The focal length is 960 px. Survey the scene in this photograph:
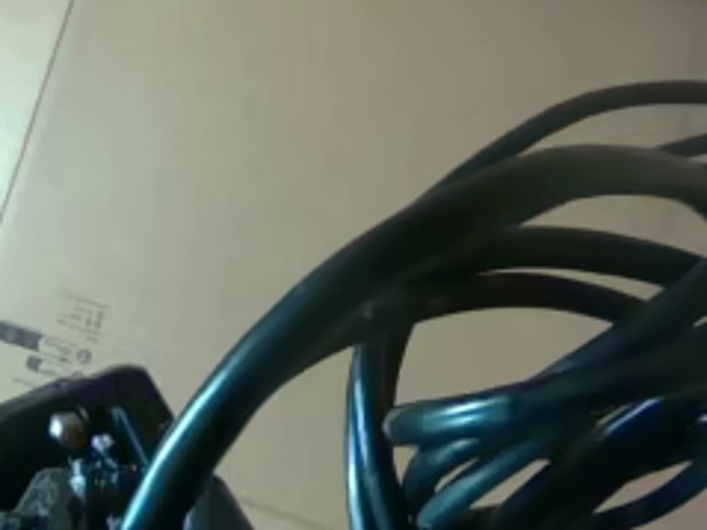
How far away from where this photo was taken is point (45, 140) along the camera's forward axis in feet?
3.31

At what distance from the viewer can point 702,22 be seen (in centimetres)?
101.5

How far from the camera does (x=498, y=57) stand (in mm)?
1015

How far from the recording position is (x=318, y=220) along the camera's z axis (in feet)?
3.29

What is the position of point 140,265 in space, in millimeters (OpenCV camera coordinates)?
(-225, 1, 997)

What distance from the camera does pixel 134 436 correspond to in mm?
195

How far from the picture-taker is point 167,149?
1.01 metres

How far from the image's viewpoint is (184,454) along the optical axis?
0.09 meters

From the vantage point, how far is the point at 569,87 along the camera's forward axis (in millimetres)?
1013

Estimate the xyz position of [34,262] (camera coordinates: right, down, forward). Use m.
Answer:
(-0.343, -0.001, 0.997)

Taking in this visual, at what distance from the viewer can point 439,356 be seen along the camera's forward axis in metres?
1.00
